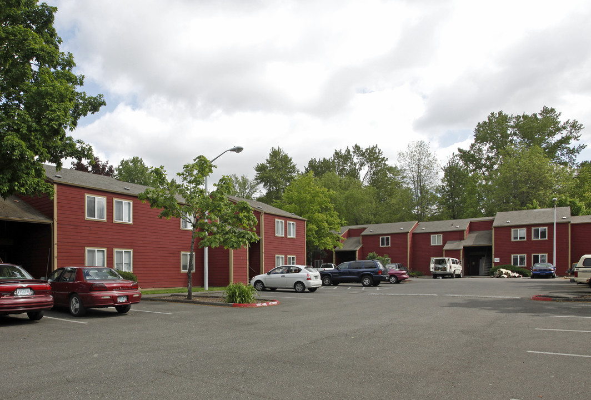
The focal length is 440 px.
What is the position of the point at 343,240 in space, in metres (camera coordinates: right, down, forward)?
(6.65, 5.65, 61.50)

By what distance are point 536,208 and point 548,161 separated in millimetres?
8049

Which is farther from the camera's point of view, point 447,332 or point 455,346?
point 447,332

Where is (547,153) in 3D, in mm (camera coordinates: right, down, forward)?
(41777, -7675, 73500)

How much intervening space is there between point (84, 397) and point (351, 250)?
177 ft

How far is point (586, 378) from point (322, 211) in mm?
49540

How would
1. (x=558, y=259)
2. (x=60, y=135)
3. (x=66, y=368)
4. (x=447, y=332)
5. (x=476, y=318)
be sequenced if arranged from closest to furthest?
(x=66, y=368), (x=447, y=332), (x=476, y=318), (x=60, y=135), (x=558, y=259)

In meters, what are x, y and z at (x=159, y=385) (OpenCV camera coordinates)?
(-1.89, 2.56, 6.14)

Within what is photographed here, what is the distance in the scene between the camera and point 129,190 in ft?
87.0

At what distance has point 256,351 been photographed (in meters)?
8.42

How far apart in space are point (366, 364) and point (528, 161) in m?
63.7

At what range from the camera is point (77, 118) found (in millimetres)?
19141

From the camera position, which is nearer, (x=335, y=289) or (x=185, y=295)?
(x=185, y=295)

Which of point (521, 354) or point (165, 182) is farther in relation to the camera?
point (165, 182)

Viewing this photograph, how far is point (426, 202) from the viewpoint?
231 ft

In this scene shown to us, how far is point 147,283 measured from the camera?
26734 millimetres

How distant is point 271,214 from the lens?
1422 inches

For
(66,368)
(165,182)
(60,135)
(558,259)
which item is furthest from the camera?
(558,259)

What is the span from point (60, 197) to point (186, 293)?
7.93 m

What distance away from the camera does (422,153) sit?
69.9 m

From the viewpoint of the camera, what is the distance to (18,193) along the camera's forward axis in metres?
16.5

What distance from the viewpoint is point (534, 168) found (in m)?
61.6

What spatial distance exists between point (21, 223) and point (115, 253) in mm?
4939
